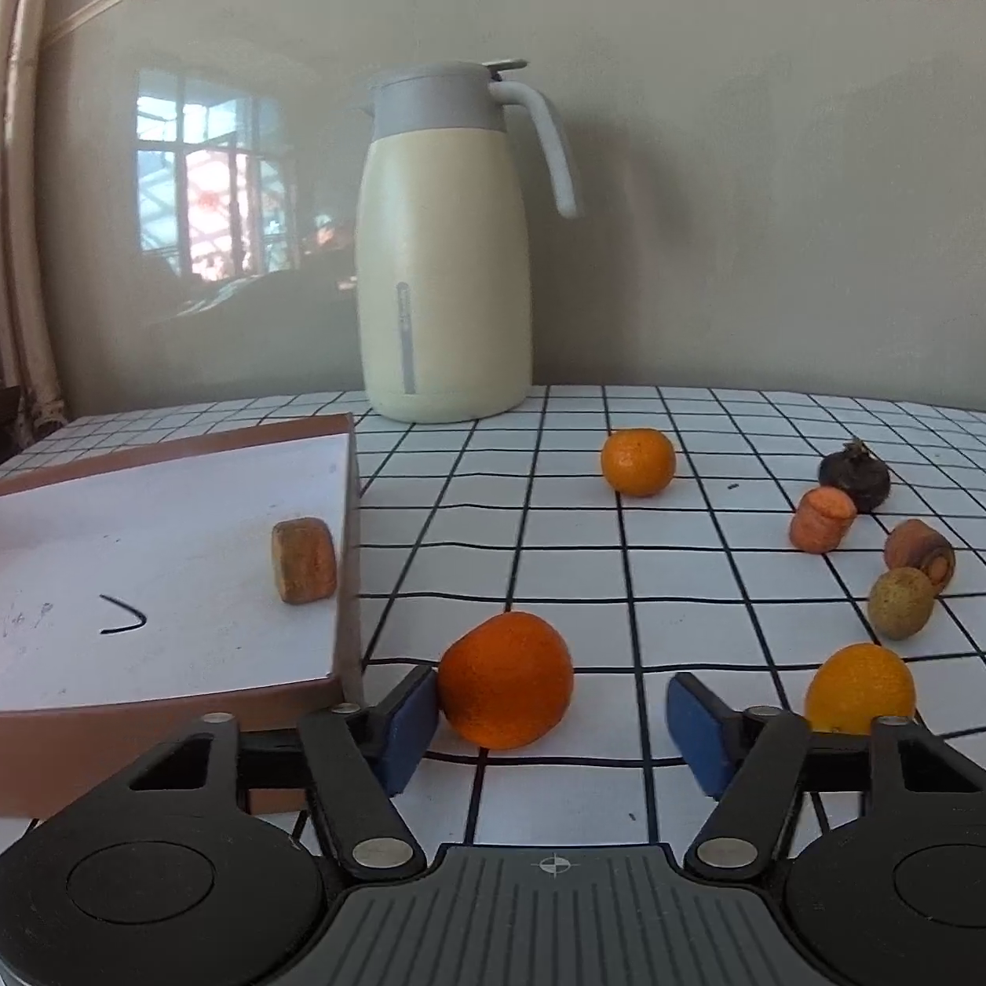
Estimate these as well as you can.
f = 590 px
(1) Using the tangerine at (x=636, y=458) as the anchor, which vertical direction in the image is the cream thermos jug at (x=440, y=221)? Answer up or down.
Solution: up
(2) Would a person carrying the tangerine at (x=636, y=458) over to the cream thermos jug at (x=440, y=221) have to move it toward the right or the left side of the photo?
Solution: left
(3) Direction in the image for moving the tangerine at (x=636, y=458) to the orange at (x=505, y=681)? Answer up or down.
Solution: down
(4) Is the width of the tangerine at (x=636, y=458) under 0.064 m?
Solution: yes
(5) To get the orange at (x=505, y=681) over to the tangerine at (x=636, y=458), would it have to move closer to the camera or farther from the camera?
Solution: farther
(6) Does the width of the orange at (x=505, y=681) fall short of 0.08 m?
Solution: yes
(7) Depth check: is the cream thermos jug at (x=440, y=221) closer to or farther from the camera than the orange at (x=505, y=681) is? Answer closer or farther.
Solution: farther
